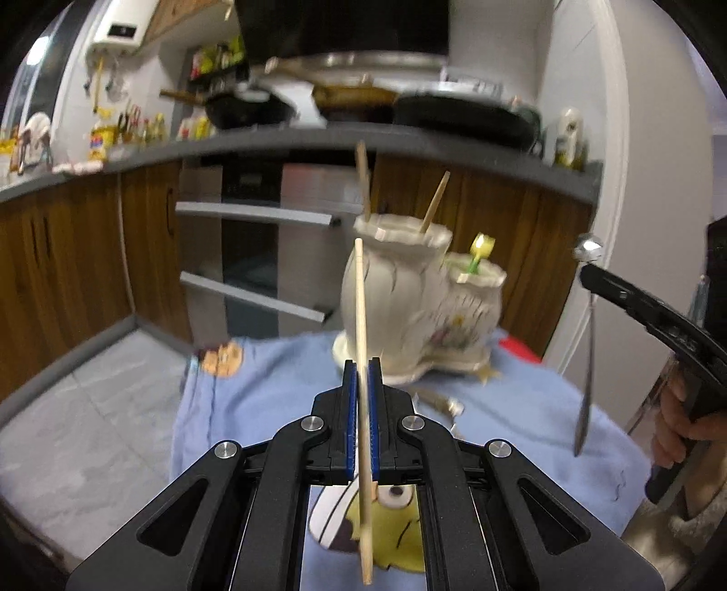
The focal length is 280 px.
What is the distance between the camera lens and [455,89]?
366 mm

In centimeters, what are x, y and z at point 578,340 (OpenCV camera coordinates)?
(37.8, 7.1, 38.2)

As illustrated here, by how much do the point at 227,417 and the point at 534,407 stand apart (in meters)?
0.31

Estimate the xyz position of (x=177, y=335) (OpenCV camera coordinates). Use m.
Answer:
(-0.717, 0.137, 0.903)

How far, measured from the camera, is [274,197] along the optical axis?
574mm

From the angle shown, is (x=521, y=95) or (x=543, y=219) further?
(x=521, y=95)

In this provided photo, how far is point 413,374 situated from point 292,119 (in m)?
1.19

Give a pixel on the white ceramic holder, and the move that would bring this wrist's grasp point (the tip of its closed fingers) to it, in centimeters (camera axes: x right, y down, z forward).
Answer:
(395,296), offset (2.5, -3.8, 8.6)

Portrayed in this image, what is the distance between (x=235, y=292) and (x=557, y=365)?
0.75 meters

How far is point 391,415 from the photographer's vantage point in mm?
87

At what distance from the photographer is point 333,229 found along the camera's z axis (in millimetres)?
565

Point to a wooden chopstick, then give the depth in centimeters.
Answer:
(360, 309), 15.1 centimeters

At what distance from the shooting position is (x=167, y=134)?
1084 millimetres

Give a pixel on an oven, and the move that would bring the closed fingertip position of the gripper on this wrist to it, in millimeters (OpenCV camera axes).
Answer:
(255, 255), offset (-267, -145, 516)

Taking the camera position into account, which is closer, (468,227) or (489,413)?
(489,413)

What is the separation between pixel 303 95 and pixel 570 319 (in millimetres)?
1241

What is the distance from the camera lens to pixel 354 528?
13.6 cm

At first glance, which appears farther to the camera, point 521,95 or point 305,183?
point 521,95

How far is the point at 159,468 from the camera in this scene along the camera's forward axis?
519 mm

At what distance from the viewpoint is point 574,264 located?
432mm

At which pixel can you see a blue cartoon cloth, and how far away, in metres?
(255, 400), 0.221 metres
